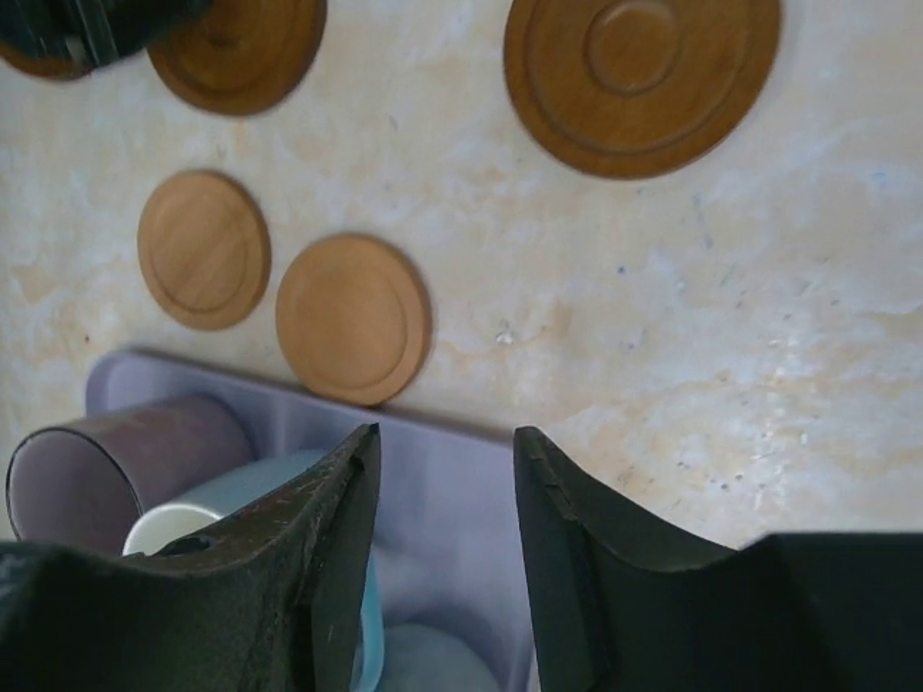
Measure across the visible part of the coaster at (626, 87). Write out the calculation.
Actual span ≈ 10.1 cm
Opposite edges: (509, 89), (760, 89)
Span in pixels = 760 − 509 = 251 px
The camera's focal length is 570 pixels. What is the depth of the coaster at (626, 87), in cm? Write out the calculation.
Depth = focal length × actual span ÷ span in pixels = 570 × 10.1 ÷ 251 = 22.9 cm
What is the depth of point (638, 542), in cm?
6.9
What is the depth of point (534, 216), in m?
0.263
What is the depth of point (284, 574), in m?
0.060
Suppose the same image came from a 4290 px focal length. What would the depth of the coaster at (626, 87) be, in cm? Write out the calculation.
Depth = focal length × actual span ÷ span in pixels = 4290 × 10.1 ÷ 251 = 172.6 cm
